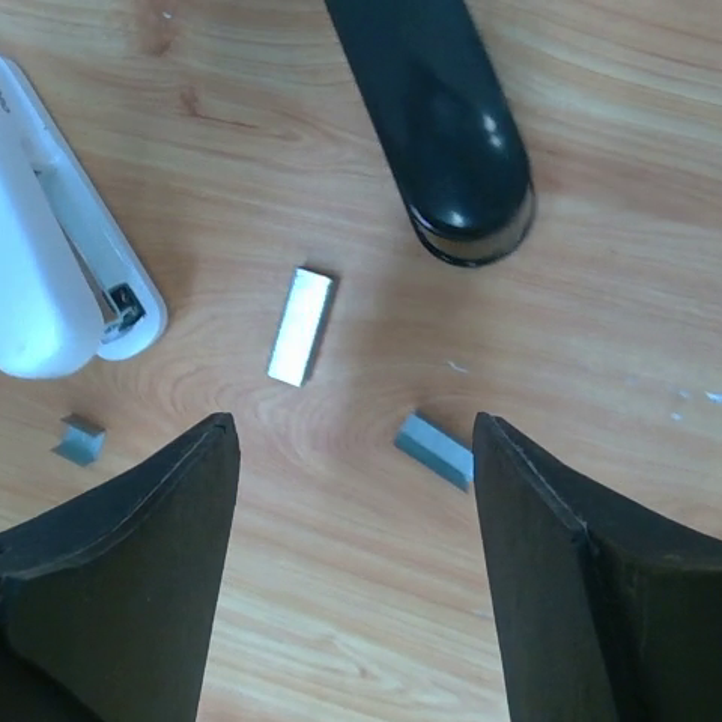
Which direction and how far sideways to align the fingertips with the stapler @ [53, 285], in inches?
Left: 2.8 inches.
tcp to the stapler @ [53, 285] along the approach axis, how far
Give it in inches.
1.5 inches.
